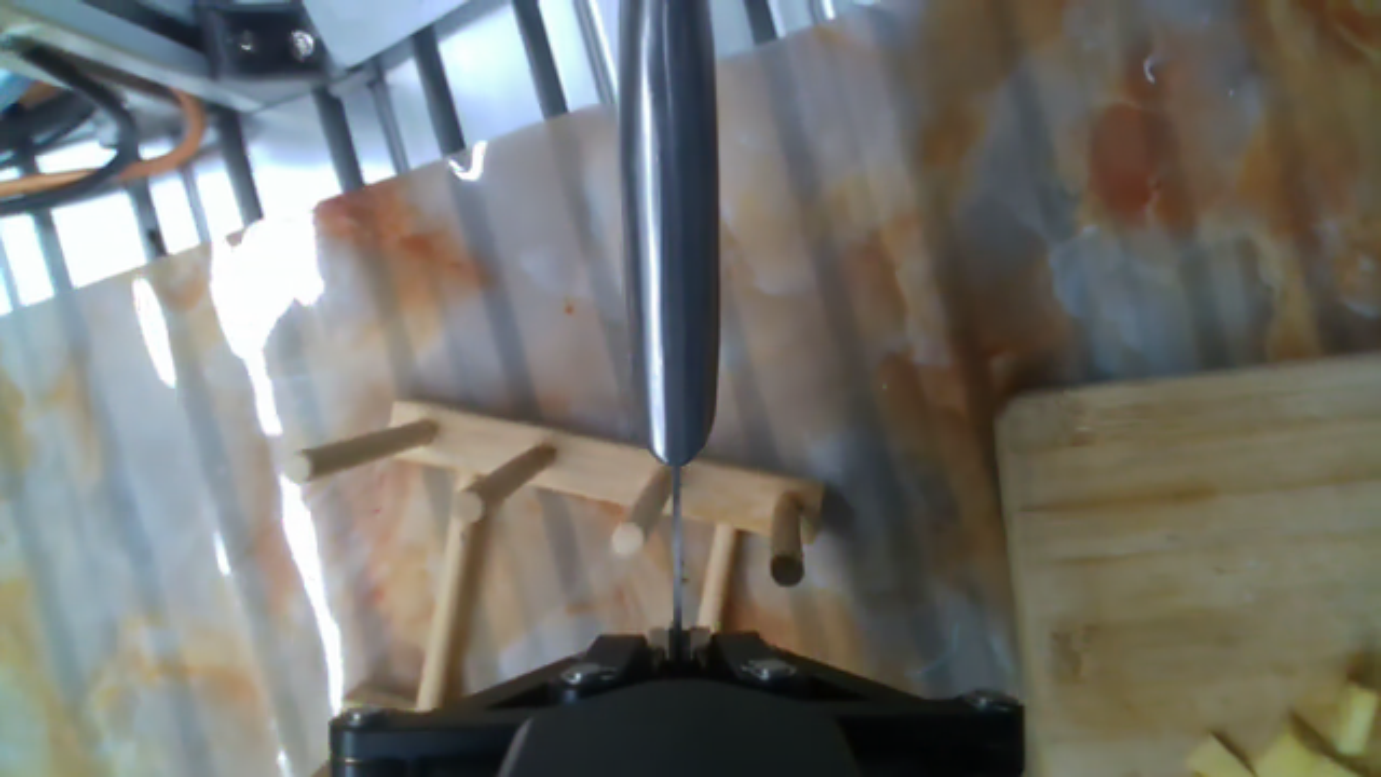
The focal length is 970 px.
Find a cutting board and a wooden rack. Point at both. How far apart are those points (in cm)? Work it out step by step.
Cutting board: at (1192, 486), depth: about 32.5 cm
Wooden rack: at (577, 465), depth: about 35.4 cm
Difference across the image: about 20.8 cm
Depth difference = 35.4 - 32.5 = 2.9 cm
Total distance = sqrt(difference across the image^2 + depth difference^2) = sqrt(20.8^2 + 2.9^2) = 21.0 cm
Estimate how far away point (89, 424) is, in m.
0.373
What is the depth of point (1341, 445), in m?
0.320
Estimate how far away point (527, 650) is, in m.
0.363
